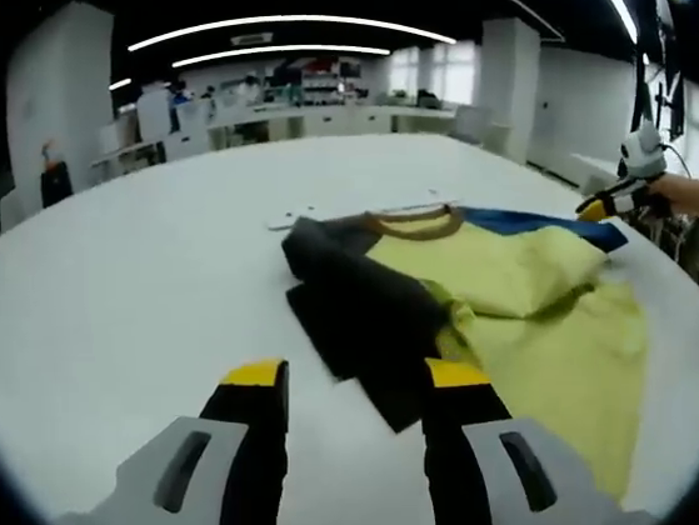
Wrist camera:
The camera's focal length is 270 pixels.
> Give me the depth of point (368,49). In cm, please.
493.5 cm
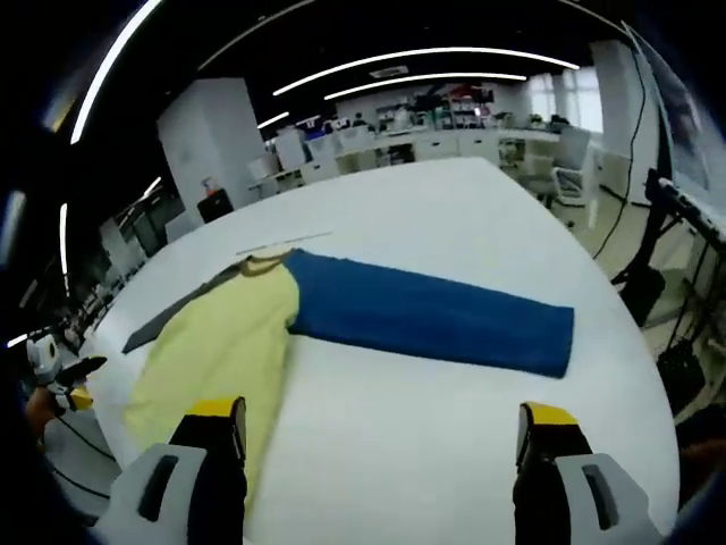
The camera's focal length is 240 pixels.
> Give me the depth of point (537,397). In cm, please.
14.4 cm
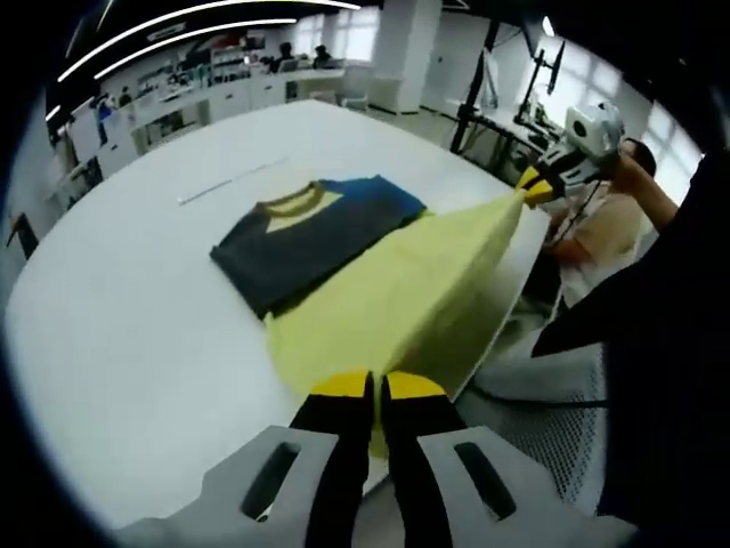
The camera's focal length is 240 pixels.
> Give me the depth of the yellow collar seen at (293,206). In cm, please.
39.6 cm
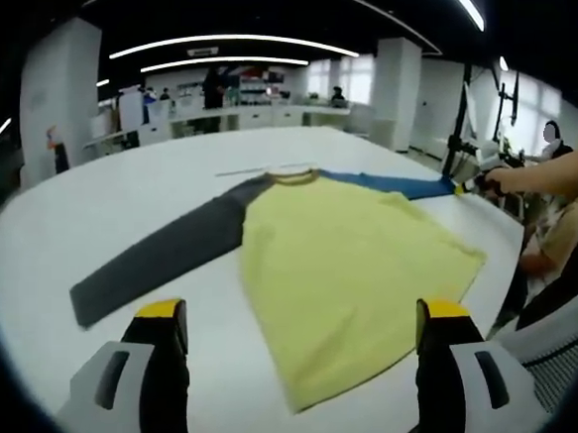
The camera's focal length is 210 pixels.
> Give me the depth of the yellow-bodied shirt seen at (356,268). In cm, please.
25.5 cm
